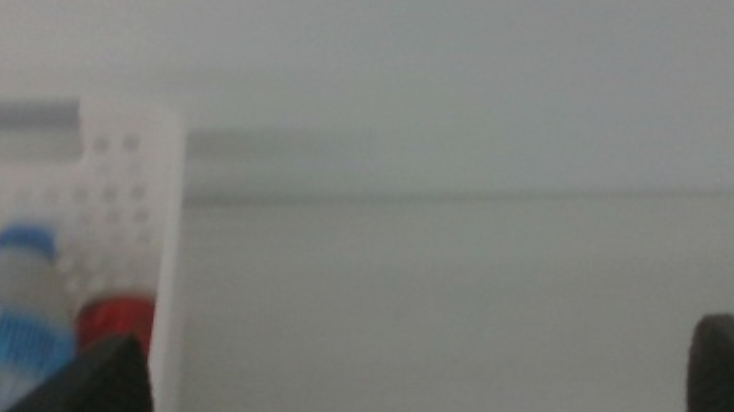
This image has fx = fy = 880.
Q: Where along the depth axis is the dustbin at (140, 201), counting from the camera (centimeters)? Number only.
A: 50.1
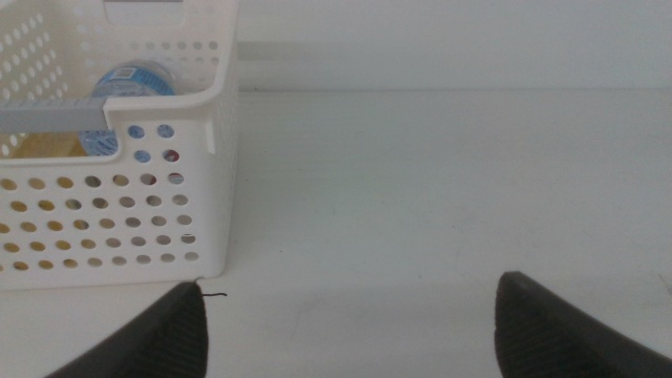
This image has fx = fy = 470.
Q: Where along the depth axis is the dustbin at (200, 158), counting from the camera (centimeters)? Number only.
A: 27.1
